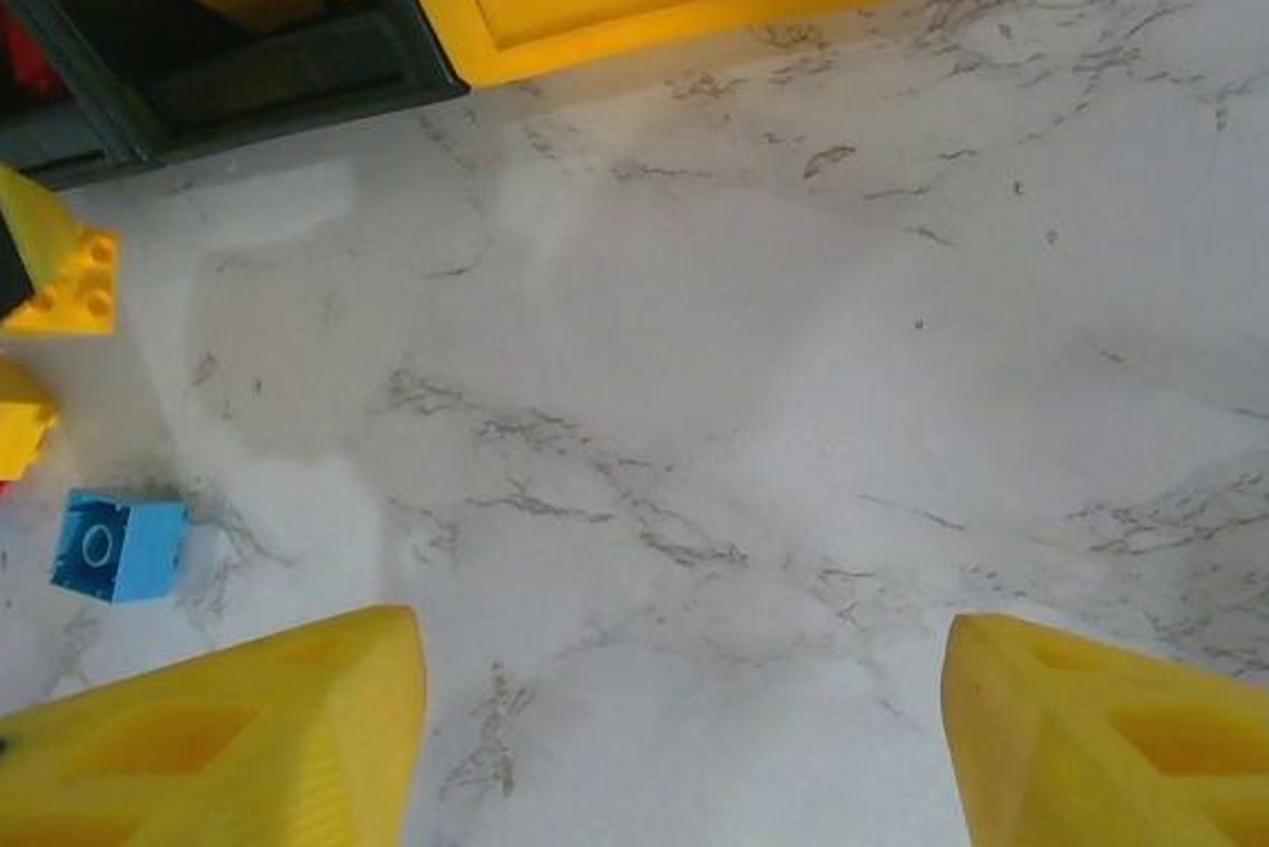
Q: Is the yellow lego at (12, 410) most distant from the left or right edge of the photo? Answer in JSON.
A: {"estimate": "right"}
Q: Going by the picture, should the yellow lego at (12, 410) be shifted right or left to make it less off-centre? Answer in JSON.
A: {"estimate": "right"}
